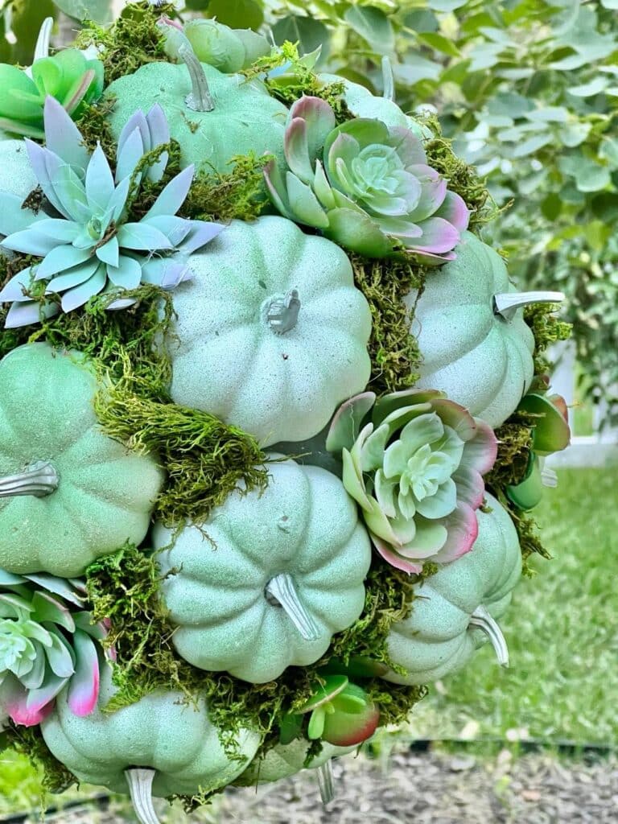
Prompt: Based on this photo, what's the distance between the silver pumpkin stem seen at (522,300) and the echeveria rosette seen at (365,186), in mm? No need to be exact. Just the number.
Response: 80

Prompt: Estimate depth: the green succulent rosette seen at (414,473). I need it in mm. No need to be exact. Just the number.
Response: 534

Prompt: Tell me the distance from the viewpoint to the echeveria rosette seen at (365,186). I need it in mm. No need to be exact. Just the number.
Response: 537

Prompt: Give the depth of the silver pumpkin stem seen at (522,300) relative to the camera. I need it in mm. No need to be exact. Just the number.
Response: 572

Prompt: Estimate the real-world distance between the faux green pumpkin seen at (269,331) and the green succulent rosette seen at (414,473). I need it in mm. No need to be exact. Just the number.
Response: 75

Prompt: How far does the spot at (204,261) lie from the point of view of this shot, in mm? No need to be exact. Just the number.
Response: 508

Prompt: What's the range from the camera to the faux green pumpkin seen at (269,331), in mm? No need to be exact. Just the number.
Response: 509

